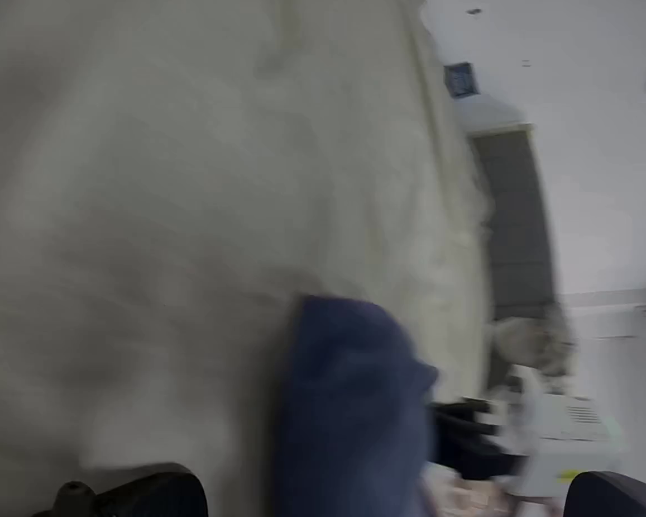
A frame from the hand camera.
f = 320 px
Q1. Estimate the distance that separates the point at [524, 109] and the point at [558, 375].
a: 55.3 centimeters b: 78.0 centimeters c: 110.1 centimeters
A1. c

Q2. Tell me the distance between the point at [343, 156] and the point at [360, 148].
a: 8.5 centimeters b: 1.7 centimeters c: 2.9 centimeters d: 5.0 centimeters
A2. c

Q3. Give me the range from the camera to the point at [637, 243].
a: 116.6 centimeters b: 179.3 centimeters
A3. b

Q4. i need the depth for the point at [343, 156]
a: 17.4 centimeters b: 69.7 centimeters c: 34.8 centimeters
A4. a

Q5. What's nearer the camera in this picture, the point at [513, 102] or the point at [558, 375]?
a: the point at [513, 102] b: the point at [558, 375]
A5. b

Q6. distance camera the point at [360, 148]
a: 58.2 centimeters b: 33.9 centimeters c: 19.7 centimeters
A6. c

